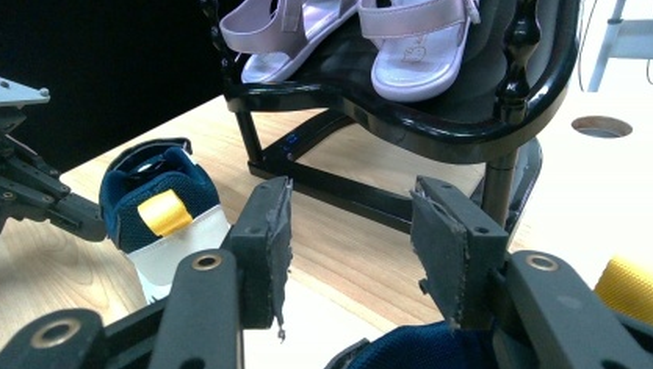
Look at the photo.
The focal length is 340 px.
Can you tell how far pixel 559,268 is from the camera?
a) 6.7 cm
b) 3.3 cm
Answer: a)
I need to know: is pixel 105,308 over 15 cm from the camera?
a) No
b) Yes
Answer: b)
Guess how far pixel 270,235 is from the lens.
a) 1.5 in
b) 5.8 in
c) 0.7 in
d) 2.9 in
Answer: d)
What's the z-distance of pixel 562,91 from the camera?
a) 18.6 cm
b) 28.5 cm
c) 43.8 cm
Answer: a)
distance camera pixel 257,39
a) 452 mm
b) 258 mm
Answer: b)
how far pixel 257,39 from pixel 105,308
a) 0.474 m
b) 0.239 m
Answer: b)
